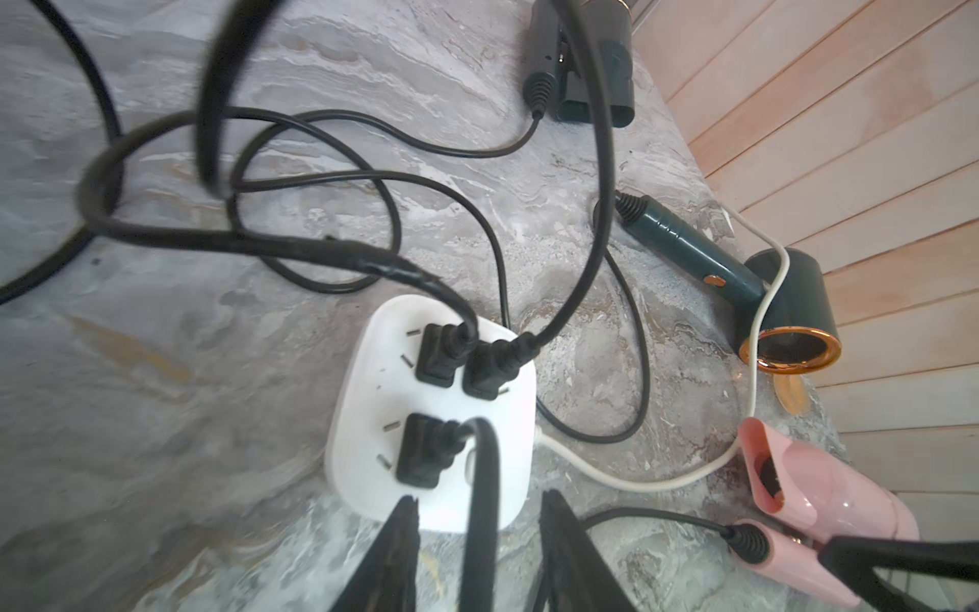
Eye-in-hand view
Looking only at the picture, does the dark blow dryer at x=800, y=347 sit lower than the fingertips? no
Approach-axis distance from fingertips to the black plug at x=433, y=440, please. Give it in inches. 1.5
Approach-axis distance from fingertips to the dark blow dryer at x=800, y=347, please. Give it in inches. 8.7
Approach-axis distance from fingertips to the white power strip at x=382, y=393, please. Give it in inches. 2.1
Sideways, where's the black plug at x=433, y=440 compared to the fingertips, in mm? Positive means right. -19
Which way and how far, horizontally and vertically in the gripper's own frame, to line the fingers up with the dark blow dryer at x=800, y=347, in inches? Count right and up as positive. (12.3, -3.6)
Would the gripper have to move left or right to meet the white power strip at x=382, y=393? left
